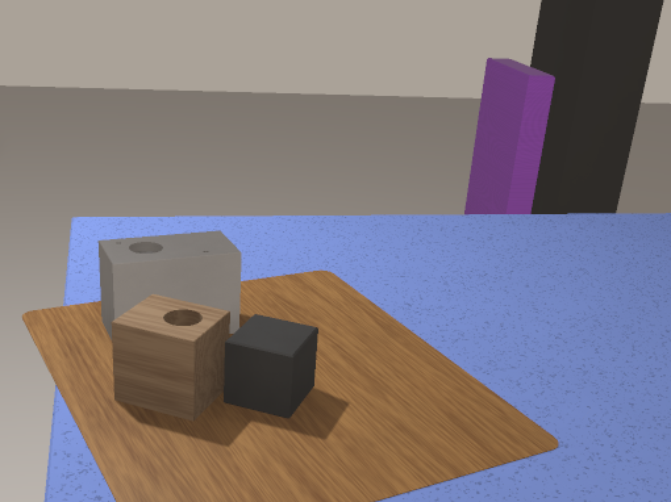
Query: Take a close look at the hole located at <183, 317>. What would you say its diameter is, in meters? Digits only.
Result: 0.028
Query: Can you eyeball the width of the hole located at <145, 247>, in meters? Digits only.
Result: 0.028
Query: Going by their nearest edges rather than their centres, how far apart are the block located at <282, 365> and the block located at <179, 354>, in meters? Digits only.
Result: 0.008
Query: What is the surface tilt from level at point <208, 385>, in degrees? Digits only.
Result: 90
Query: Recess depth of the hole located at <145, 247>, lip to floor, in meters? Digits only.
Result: 0.008
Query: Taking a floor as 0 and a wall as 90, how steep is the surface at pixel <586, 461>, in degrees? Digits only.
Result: 0
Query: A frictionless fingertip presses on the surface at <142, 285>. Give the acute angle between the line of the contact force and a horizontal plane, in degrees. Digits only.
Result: 0
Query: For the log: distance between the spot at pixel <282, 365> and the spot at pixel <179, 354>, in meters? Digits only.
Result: 0.072
